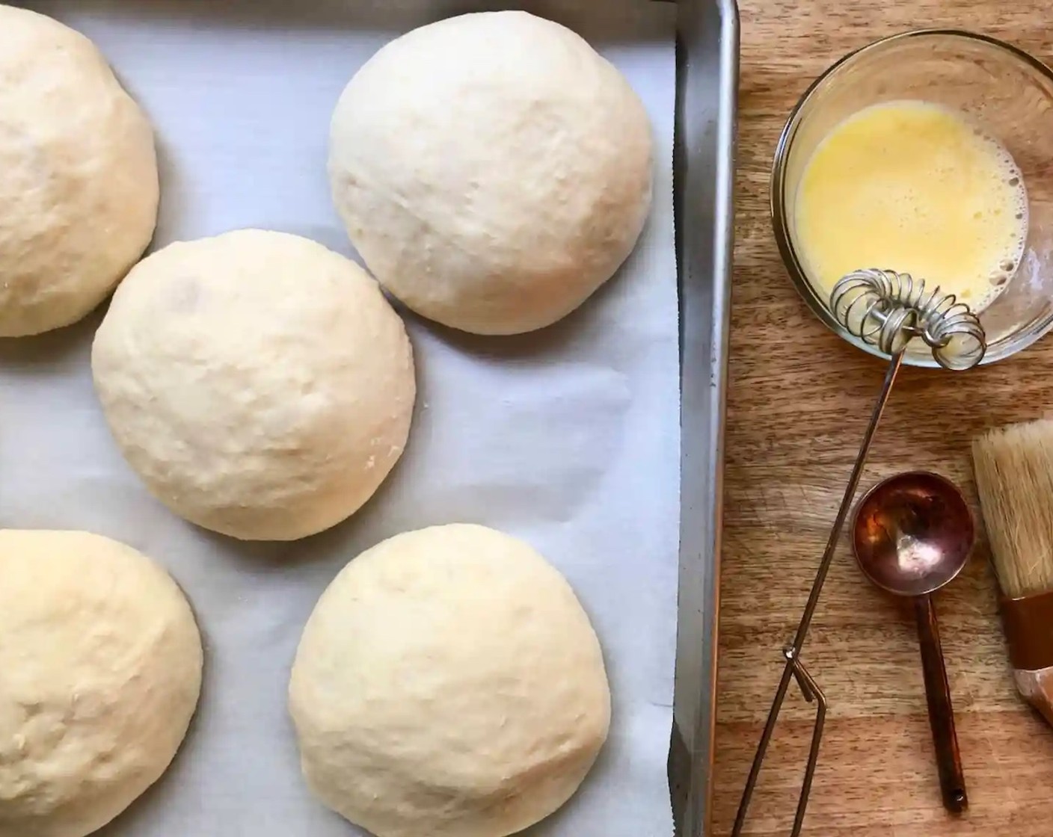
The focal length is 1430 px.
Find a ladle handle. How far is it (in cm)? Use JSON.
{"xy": [939, 708], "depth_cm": 53.3}
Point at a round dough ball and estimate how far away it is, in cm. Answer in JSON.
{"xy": [256, 381], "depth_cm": 50.3}
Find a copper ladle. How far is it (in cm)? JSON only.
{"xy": [918, 566], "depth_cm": 53.7}
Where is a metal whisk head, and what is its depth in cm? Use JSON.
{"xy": [908, 316], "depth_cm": 50.8}
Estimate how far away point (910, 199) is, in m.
0.538
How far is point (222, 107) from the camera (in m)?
0.538
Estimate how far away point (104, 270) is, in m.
0.527
